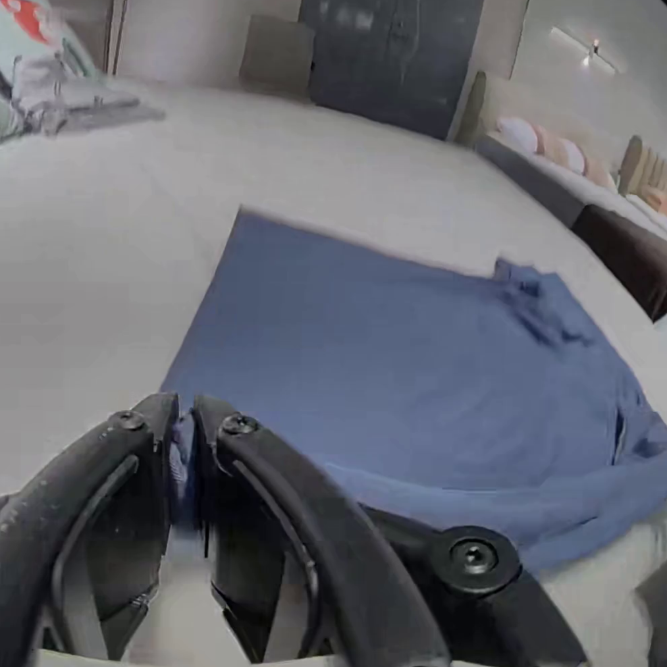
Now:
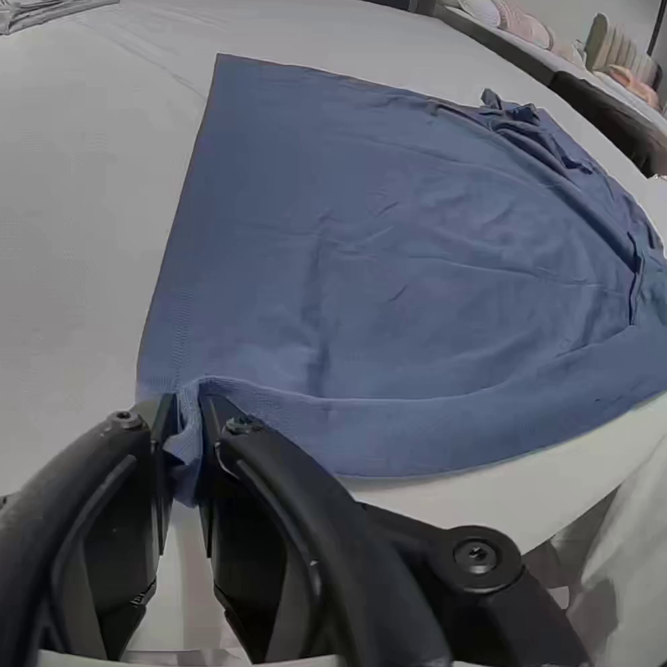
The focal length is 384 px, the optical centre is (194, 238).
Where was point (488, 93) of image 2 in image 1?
[501, 260]
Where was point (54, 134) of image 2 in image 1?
[72, 278]
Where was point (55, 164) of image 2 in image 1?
[66, 314]
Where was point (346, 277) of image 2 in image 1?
hidden
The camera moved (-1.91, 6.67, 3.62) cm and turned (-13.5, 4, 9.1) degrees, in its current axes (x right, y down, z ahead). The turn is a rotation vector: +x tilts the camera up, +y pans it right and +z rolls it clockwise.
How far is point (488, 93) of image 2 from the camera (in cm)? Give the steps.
Match in image 1: (501, 260)
Lens distortion: too large to triangulate
Depth ≈ 44.2 cm
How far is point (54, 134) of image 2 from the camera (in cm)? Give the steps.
Match in image 1: (72, 278)
Lens distortion: too large to triangulate
Depth ≈ 31.5 cm
